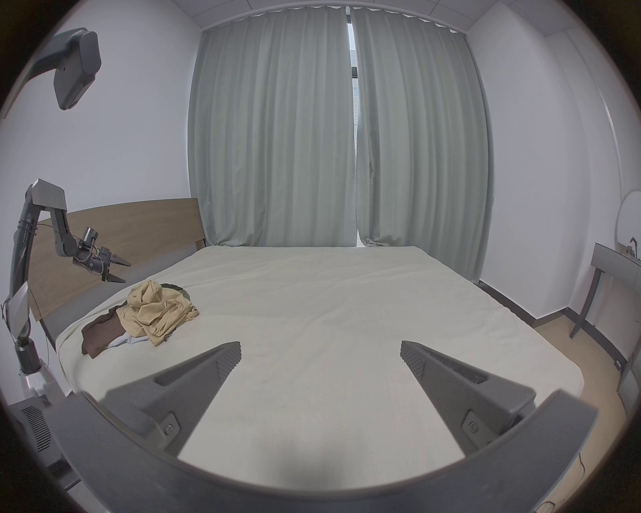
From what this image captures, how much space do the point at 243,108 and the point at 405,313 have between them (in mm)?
1860

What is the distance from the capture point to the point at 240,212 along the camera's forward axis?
4.728 ft

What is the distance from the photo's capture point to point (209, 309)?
1.921 ft

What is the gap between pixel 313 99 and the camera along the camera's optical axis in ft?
3.63

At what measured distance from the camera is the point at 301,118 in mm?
1150

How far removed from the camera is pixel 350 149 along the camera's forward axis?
1221mm

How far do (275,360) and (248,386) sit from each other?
0.309 feet

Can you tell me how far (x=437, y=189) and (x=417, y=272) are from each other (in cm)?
89.6

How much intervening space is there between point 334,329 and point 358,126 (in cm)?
144.0

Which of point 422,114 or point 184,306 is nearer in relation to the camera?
point 184,306

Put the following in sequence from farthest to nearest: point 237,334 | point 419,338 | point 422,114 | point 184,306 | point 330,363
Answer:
1. point 422,114
2. point 184,306
3. point 237,334
4. point 419,338
5. point 330,363

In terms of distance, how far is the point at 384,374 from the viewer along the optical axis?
0.34m

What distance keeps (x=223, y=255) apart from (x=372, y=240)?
122.7 cm

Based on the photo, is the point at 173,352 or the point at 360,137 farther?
the point at 360,137

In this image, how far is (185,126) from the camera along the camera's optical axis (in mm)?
1116

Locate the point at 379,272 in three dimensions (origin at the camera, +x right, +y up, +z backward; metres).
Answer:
(0.327, -0.082, -0.920)

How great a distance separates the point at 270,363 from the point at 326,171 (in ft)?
4.32

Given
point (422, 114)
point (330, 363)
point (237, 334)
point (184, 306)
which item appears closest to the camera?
point (330, 363)

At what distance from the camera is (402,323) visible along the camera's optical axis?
1.651ft

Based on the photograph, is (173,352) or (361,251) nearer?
(173,352)

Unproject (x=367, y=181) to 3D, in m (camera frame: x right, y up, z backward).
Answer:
(0.377, 0.595, -1.282)

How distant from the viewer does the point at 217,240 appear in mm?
1500

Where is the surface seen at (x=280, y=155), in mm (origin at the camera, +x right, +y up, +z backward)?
(-317, 826, -1265)
